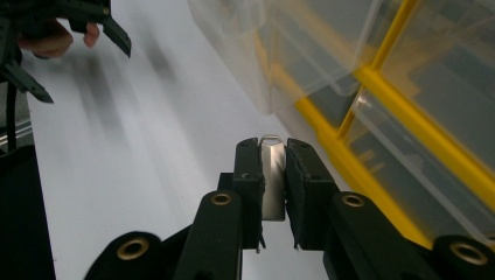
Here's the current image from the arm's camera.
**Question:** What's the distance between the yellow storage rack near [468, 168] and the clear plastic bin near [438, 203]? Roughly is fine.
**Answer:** About 51 mm

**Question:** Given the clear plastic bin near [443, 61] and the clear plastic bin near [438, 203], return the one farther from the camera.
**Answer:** The clear plastic bin near [438, 203]

